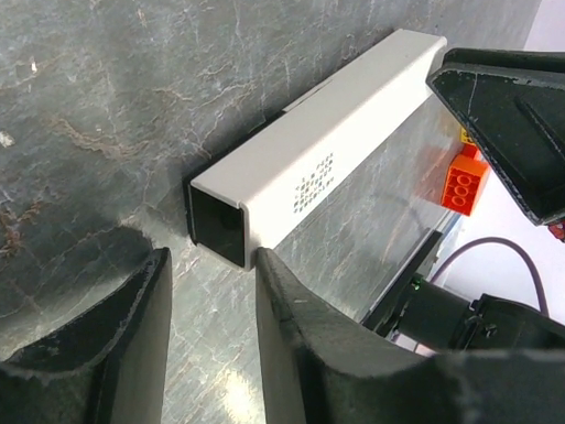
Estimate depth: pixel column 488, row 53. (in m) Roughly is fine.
0.23m

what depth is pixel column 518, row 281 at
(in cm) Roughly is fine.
80cm

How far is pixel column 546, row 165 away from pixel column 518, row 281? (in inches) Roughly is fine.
25in

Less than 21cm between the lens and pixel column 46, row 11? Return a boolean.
True

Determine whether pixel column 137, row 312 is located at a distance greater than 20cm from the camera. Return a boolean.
False

